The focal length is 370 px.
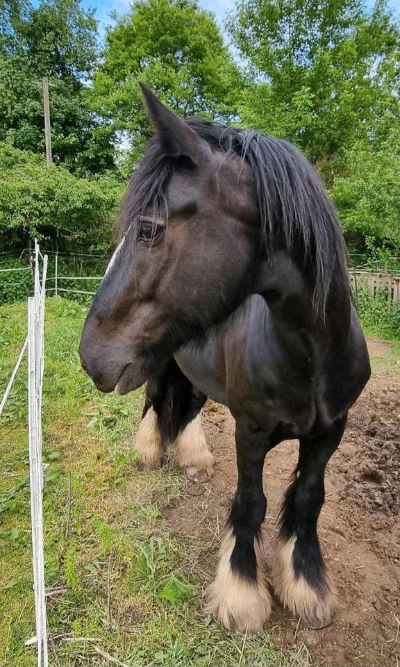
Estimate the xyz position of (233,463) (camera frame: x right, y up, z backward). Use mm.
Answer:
(298, -1145, -3312)

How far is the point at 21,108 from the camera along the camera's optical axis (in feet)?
50.1

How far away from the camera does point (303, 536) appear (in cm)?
194

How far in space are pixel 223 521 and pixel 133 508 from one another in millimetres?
644

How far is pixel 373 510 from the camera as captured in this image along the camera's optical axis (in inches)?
102

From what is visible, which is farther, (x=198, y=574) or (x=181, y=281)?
(x=198, y=574)

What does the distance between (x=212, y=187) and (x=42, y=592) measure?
1.66 meters

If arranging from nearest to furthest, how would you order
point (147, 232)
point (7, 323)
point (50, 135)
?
point (147, 232)
point (7, 323)
point (50, 135)

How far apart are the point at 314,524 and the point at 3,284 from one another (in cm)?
1062

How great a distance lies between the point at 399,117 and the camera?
1148 centimetres

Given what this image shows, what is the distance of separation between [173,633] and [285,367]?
1.41 m

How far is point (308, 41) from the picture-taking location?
40.6 feet

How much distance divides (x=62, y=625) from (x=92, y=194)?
11.0 metres

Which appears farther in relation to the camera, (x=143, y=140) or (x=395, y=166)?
(x=143, y=140)

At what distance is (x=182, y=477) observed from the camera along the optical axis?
3.08m

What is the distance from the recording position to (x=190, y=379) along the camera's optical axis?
8.59ft

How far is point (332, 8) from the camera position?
1212 centimetres

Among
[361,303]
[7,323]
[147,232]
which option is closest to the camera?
[147,232]

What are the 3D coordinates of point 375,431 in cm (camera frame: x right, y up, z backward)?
(169, -95, -362)

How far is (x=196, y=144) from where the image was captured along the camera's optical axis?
1058mm

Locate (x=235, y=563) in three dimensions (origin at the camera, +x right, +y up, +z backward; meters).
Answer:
(0.18, -1.16, -1.89)

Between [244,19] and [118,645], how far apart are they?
16365mm

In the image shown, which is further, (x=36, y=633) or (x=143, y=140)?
(x=143, y=140)
